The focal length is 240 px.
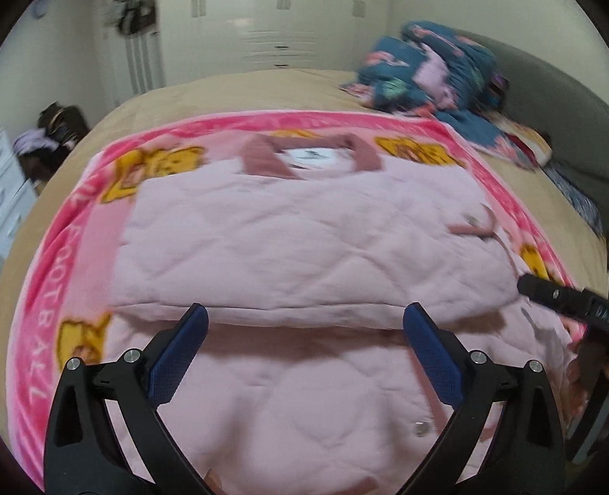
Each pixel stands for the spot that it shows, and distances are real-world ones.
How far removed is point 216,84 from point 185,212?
114.6 cm

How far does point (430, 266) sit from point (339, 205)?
0.107 meters

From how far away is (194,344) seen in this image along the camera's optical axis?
0.307ft

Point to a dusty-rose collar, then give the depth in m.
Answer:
(367, 154), 0.391 m

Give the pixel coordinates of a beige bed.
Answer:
(234, 88)

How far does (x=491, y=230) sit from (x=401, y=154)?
336 mm

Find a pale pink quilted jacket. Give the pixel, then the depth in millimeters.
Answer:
(304, 234), 209 millimeters

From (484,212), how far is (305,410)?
0.280 m

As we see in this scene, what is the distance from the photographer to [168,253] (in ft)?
0.637

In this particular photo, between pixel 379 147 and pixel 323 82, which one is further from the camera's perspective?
pixel 323 82

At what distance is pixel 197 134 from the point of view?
1.594 ft

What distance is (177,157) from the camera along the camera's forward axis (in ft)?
1.389

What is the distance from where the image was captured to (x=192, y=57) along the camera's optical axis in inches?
62.17

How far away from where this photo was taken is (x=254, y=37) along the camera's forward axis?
1623 mm

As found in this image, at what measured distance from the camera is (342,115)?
1.988 ft

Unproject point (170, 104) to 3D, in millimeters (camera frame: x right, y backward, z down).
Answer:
(-576, -773, -607)

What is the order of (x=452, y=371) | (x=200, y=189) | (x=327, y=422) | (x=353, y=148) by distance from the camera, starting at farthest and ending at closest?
(x=353, y=148), (x=200, y=189), (x=327, y=422), (x=452, y=371)

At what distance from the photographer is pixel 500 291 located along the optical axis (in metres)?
0.171

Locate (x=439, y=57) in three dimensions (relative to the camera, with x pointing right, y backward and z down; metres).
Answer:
(0.603, -0.686, -0.837)

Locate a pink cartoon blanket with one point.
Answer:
(70,242)

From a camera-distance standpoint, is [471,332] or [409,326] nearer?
[409,326]
